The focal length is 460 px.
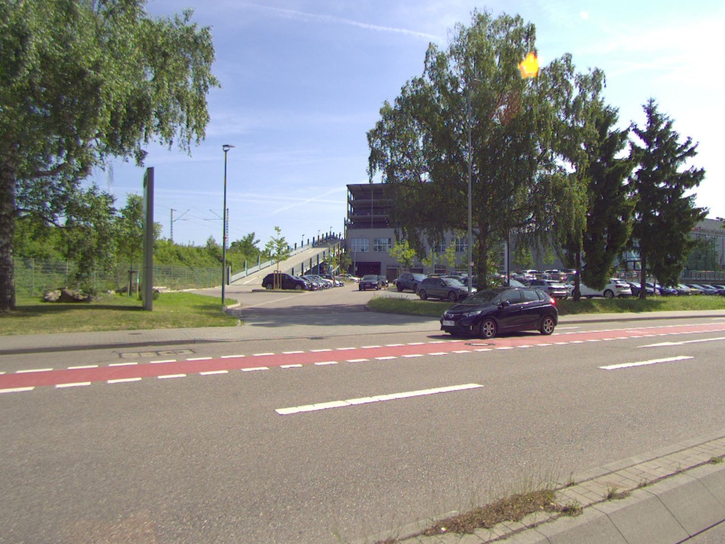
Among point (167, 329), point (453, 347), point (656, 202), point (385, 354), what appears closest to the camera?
point (385, 354)

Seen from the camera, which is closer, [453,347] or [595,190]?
[453,347]

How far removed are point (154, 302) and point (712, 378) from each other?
68.1 ft

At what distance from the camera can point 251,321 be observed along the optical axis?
53.3 ft

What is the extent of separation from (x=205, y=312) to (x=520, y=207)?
54.0ft

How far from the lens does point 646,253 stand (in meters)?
31.2

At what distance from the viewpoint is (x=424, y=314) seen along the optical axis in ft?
66.3

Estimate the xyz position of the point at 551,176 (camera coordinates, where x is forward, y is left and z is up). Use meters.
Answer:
(22.31, -9.12, 4.42)

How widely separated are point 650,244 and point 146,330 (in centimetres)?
3095

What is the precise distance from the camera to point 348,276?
258ft

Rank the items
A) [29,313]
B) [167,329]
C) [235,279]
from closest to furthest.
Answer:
[167,329]
[29,313]
[235,279]

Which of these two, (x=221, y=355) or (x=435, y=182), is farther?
(x=435, y=182)

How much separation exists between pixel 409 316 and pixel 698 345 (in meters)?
10.2

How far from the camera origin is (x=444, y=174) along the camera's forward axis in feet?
73.6

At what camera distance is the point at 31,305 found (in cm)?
1747

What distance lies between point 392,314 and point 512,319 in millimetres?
6742

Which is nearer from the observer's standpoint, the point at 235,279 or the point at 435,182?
the point at 435,182

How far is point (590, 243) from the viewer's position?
2590cm

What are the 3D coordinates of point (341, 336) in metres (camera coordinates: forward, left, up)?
(13.33, 0.61, -1.80)

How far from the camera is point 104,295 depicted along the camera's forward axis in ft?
72.6

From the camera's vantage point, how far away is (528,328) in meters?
15.9

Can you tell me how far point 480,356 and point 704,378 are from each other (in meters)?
3.75

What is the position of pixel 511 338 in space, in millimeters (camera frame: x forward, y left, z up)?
(12736, -4099, -1765)
